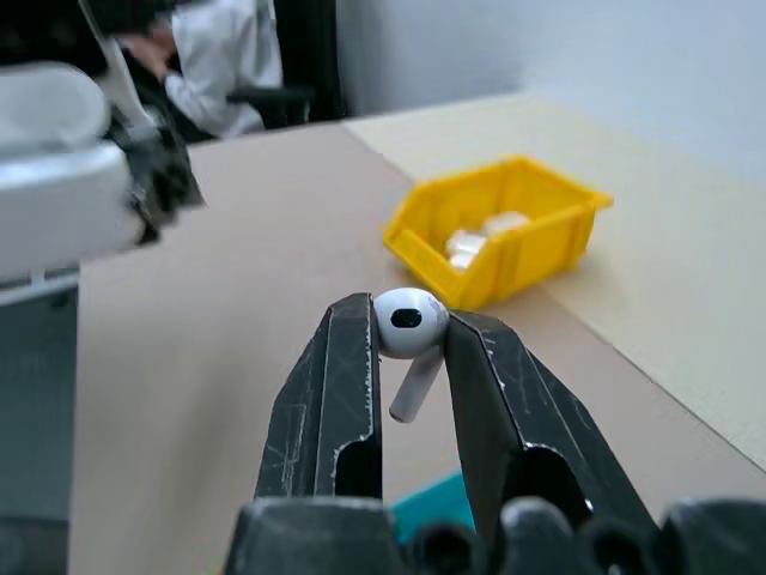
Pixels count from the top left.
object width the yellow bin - 18.3 cm.
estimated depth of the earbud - 9.7 cm.
